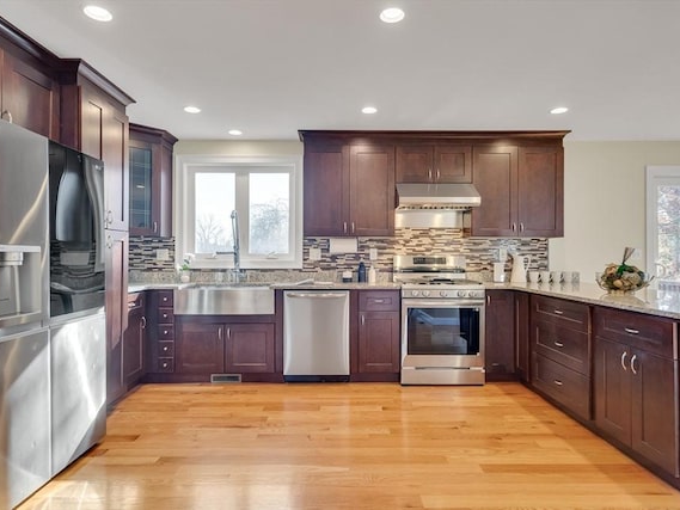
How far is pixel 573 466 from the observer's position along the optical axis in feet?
7.27

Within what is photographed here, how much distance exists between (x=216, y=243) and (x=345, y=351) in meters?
1.81

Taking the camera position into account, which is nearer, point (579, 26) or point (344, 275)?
point (579, 26)

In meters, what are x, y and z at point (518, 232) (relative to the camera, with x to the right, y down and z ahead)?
(1.79, -0.23, 4.01)

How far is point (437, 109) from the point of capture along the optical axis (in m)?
3.30

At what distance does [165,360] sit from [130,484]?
5.60 feet

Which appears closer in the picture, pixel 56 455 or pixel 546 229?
pixel 56 455

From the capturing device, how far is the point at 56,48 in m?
2.36

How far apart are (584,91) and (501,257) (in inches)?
69.7

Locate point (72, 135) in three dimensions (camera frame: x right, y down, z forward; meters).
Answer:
(-1.73, -0.77, 2.54)

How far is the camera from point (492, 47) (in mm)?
2324

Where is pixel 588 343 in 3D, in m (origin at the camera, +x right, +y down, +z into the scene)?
(1.62, 0.58, 2.61)

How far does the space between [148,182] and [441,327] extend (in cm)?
315

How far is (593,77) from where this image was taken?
8.97 feet

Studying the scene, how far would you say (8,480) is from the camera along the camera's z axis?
1.72m

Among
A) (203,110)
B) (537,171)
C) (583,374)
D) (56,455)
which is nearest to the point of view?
(56,455)

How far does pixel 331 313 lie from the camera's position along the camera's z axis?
363 cm

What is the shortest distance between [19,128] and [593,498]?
3215 mm

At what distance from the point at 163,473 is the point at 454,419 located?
75.0 inches

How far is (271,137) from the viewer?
4.13m

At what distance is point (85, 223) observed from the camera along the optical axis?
2236 millimetres

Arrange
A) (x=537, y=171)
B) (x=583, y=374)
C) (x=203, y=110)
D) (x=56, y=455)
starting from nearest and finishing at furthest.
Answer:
(x=56, y=455)
(x=583, y=374)
(x=203, y=110)
(x=537, y=171)
